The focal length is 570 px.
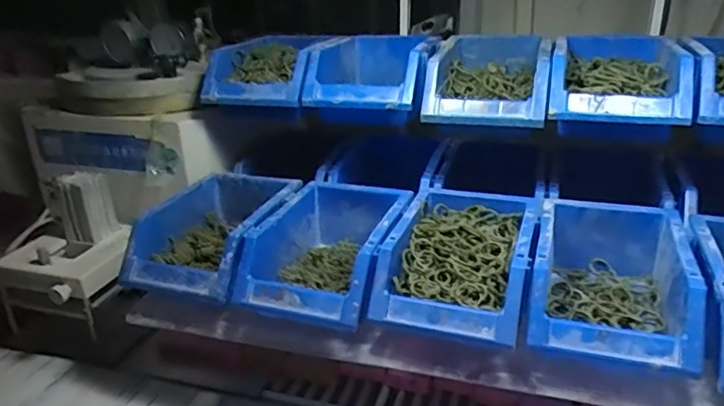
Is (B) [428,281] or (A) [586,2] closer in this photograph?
(B) [428,281]

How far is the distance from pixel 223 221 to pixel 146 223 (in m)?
0.116

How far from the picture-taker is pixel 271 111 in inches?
31.02

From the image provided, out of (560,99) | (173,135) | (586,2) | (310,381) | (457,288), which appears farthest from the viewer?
(586,2)

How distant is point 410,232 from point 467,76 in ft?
0.709

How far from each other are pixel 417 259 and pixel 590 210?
0.179m

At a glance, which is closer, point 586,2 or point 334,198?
point 334,198

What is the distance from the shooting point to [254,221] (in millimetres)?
557

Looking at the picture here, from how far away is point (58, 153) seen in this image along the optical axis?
0.743 meters

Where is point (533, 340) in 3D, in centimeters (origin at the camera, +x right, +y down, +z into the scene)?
(13.4, 10.7, 44.6)

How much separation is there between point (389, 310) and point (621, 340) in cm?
18.0

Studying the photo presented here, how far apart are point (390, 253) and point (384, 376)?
0.568ft

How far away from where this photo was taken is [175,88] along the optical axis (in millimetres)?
711

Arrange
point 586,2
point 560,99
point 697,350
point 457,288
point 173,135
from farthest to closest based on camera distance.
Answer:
1. point 586,2
2. point 173,135
3. point 560,99
4. point 457,288
5. point 697,350

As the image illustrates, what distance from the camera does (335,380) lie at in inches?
23.78

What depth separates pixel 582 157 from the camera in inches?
27.10

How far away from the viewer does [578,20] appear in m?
0.892

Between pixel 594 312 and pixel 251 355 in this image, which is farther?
pixel 251 355

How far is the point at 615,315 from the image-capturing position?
0.498 metres

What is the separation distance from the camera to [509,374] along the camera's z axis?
0.466 m

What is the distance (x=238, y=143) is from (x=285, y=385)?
1.061 feet

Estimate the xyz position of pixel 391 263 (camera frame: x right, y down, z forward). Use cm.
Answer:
(2.6, 5.3, 49.9)

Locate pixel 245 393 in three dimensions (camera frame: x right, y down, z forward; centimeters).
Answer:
(-12.3, 20.0, 60.1)
